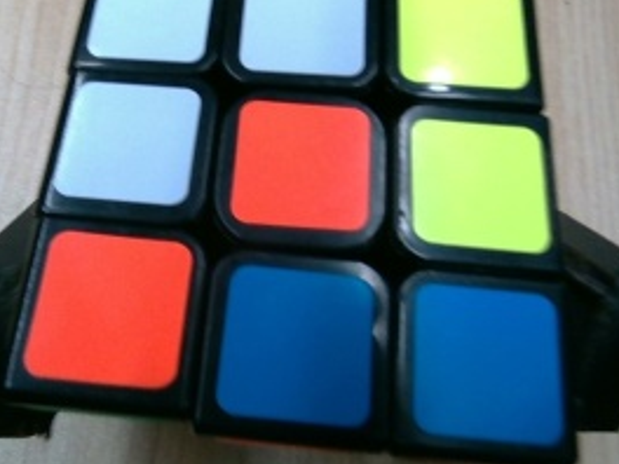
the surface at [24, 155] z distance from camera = 11.2 centimetres.
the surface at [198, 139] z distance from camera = 6.3 centimetres.
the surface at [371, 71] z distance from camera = 6.7 centimetres.
